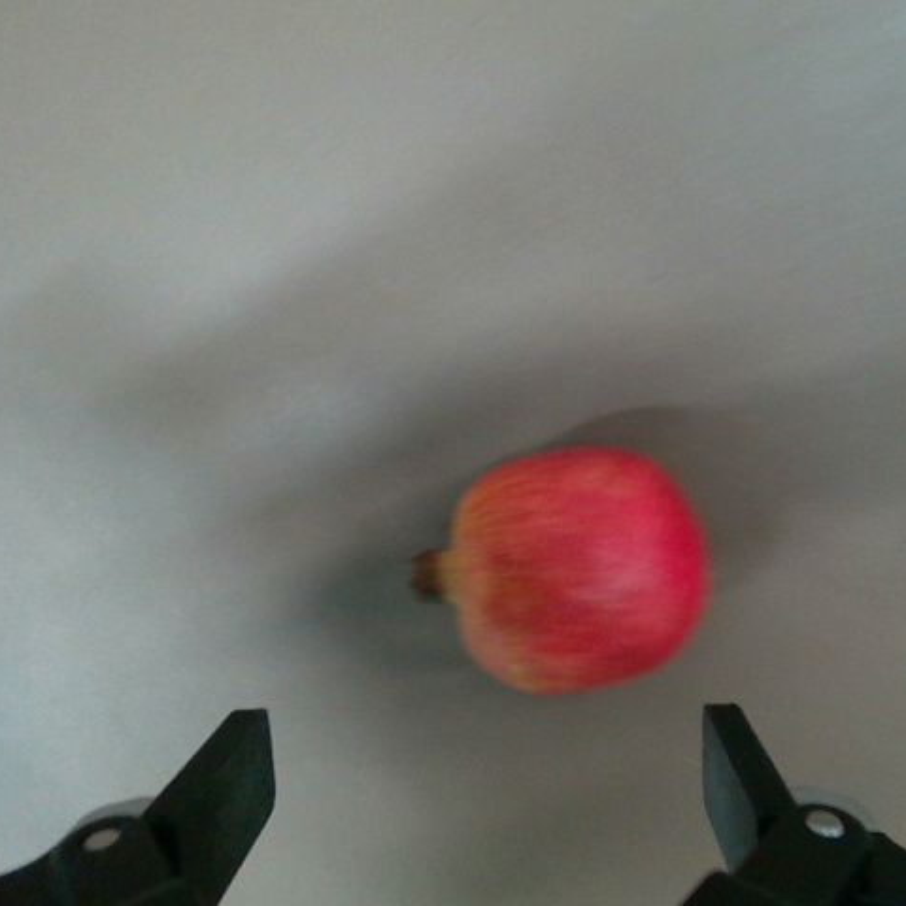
Query: I need to center on the apple. Shift left or right?
Result: I'm going with right.
Query: In the approach direction, what's the distance between the fingertips and the apple?
Result: 3.2 centimeters ahead.
